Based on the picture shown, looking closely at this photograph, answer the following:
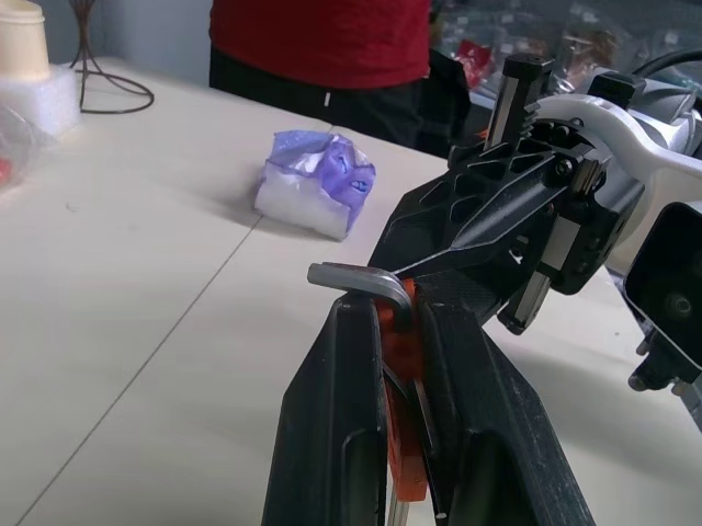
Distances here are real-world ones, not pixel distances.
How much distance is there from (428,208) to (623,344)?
375mm

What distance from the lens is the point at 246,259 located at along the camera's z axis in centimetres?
35.5

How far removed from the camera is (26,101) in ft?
1.30

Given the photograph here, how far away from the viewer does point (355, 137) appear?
0.71m

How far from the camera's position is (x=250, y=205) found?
0.42m

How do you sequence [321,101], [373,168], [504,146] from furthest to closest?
[321,101], [373,168], [504,146]

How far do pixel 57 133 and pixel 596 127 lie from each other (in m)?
0.49

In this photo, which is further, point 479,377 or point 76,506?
point 76,506

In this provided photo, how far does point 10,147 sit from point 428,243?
1.312 feet

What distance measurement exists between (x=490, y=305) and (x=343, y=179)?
317mm

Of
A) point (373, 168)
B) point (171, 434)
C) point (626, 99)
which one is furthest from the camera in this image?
point (373, 168)

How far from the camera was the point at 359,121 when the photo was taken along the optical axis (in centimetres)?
77.4

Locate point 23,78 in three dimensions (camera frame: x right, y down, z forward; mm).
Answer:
(-305, -173, 396)

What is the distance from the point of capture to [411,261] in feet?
0.29

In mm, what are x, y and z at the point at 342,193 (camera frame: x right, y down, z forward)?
(-9, -68, 410)

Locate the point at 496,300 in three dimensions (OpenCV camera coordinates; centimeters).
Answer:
(4.4, 1.1, 13.3)

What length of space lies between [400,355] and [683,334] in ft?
0.35

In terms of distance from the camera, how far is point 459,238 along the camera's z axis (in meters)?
0.09

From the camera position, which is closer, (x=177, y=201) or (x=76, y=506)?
(x=76, y=506)

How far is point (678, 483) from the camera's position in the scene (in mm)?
272

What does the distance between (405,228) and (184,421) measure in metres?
0.19

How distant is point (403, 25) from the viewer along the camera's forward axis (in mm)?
685

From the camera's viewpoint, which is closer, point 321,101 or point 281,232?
point 281,232
